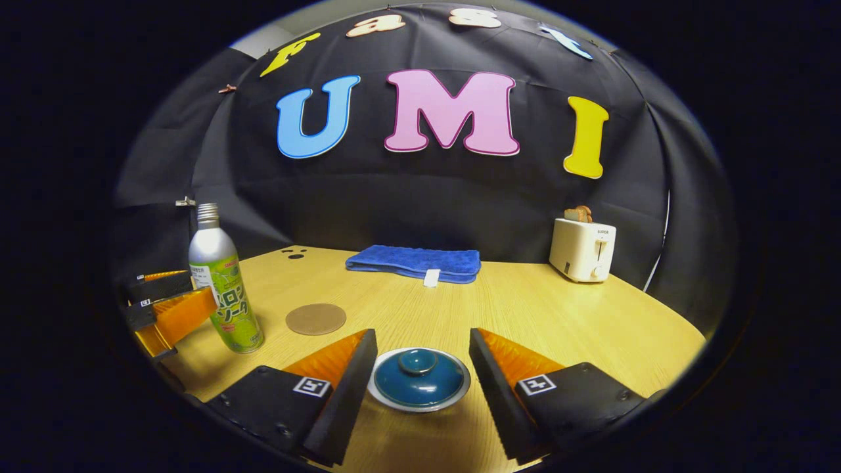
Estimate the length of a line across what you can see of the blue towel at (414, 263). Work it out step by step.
True size ≈ 36.6 cm
Edge pixels: (347, 260), (479, 267)
Size in the image = √((479 − 347)² + (267 − 260)²) = 132 px
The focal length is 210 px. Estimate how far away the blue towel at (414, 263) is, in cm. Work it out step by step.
Distance from the camera = focal length × true size / size in the image = 210 × 36.6 / 132 = 58.2 cm
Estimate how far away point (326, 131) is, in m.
0.506
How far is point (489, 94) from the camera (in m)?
0.423
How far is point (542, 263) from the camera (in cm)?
64.1
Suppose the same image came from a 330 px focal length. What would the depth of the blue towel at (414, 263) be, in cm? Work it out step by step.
Distance from the camera = focal length × true size / size in the image = 330 × 36.6 / 132 = 91.5 cm
